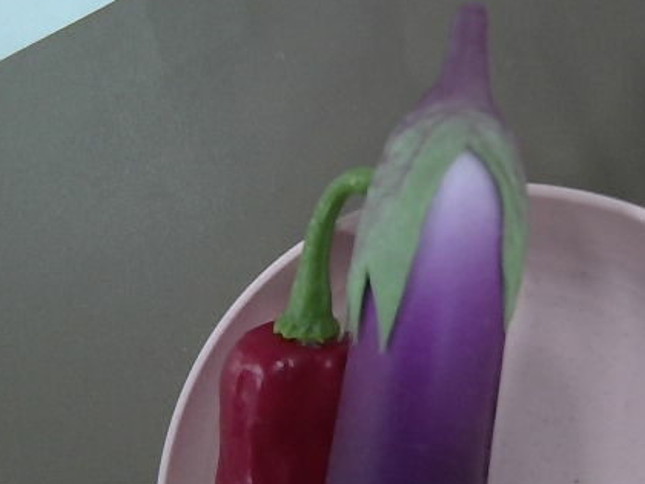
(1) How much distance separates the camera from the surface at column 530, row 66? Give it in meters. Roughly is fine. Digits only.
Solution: 0.20
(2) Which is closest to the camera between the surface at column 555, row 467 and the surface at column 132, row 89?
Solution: surface at column 555, row 467
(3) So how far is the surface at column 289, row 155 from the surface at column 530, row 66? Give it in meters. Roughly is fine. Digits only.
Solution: 0.08
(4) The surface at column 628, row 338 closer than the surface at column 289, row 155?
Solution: yes
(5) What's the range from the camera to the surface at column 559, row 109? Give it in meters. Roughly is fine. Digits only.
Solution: 0.19
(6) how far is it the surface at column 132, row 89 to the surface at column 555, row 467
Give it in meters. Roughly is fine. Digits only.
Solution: 0.19
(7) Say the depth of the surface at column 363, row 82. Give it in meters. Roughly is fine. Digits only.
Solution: 0.22
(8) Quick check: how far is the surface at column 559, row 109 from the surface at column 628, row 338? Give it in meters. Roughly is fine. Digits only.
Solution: 0.06
